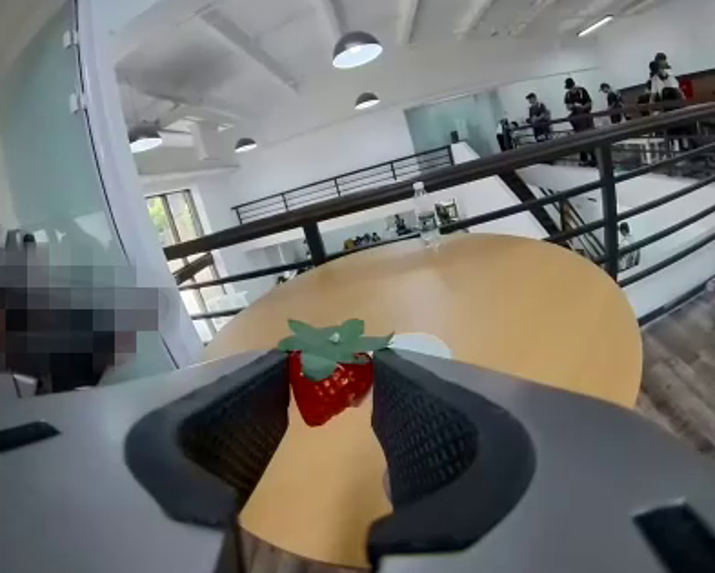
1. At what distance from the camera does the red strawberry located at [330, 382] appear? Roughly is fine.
Around 4 inches.
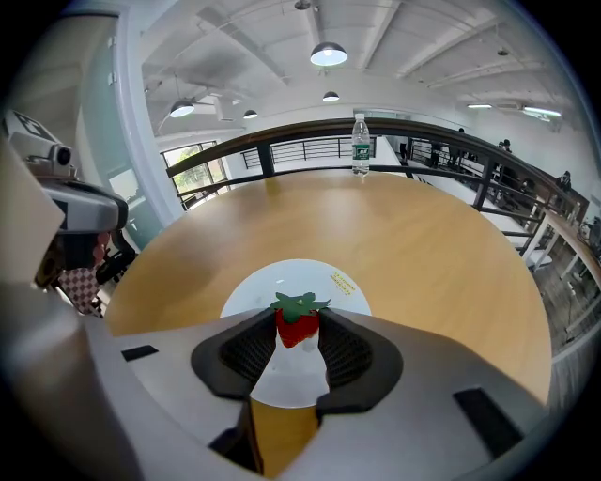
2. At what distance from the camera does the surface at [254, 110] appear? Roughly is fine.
Around 183 inches.
